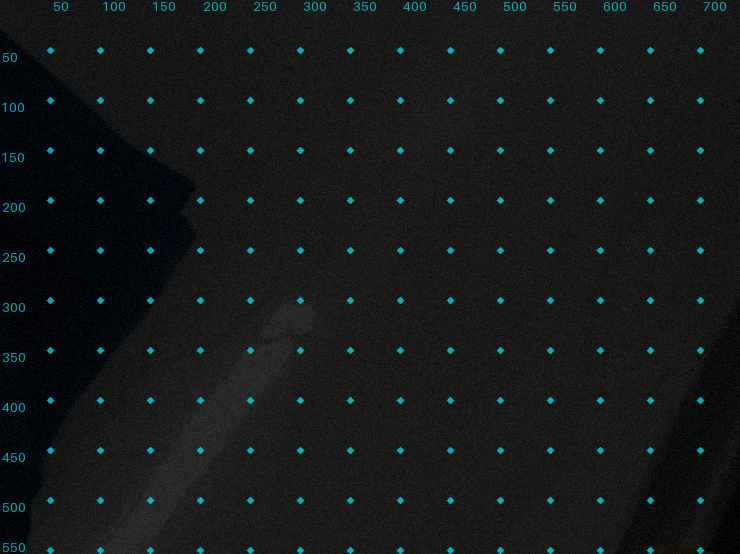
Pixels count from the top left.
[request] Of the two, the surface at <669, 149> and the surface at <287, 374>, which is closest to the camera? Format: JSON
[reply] {"result": "surface at <287, 374>"}
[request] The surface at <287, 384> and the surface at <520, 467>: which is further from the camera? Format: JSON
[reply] {"result": "surface at <520, 467>"}
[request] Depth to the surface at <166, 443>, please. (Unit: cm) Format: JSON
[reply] {"result_cm": 15}
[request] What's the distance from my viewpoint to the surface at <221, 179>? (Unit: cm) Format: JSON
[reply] {"result_cm": 16}
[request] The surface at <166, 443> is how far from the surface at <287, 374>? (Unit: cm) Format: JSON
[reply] {"result_cm": 3}
